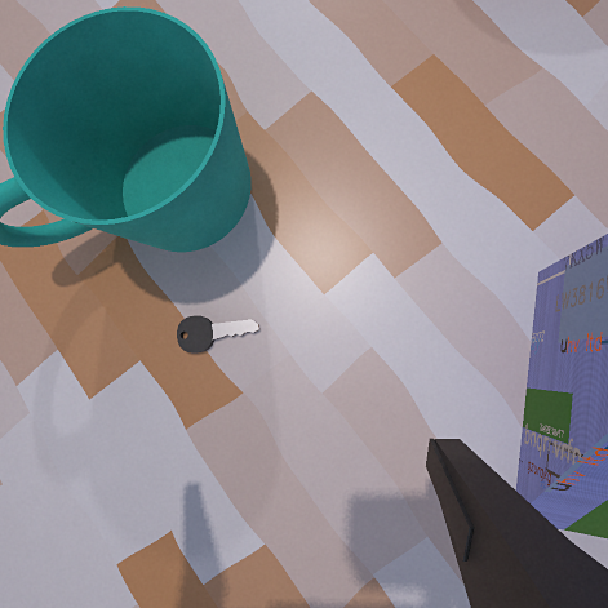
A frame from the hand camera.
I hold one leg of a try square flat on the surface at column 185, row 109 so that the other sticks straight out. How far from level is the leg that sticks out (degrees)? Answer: about 7 degrees
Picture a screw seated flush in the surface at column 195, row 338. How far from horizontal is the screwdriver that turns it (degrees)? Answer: about 90 degrees
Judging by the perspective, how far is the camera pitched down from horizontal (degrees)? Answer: about 79 degrees
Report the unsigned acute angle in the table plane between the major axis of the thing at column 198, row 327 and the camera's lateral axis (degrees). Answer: about 6 degrees
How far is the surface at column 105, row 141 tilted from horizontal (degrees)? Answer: about 83 degrees
